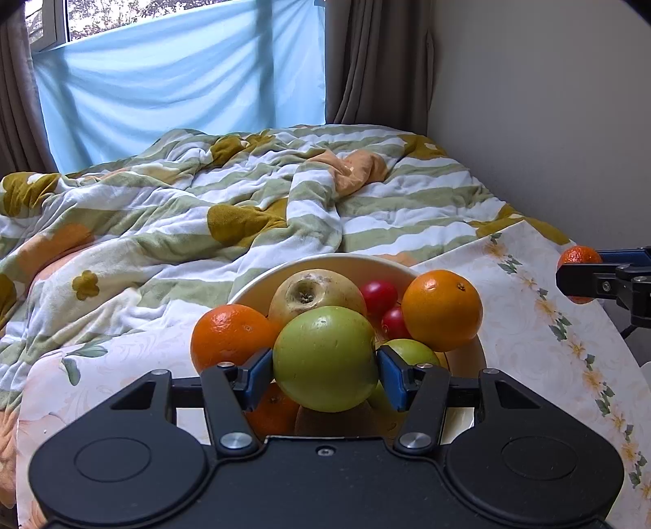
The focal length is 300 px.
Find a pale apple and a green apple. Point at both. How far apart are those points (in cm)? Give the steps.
Pale apple: at (306, 291), depth ≈ 19.9 cm
Green apple: at (324, 353), depth ≈ 12.4 cm
Difference across the image ≈ 2.7 cm
Depth difference = 19.9 - 12.4 = 7.5 cm
Straight-line distance = √(difference across the image² + depth difference²) = √(2.7² + 7.5²) = 8.0 cm
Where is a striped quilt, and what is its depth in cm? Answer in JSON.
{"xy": [150, 239], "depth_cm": 54.7}
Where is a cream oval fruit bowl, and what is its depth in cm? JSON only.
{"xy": [466, 360], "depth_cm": 20.1}
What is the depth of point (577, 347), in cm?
23.2
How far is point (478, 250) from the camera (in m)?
0.333
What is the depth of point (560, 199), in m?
0.657
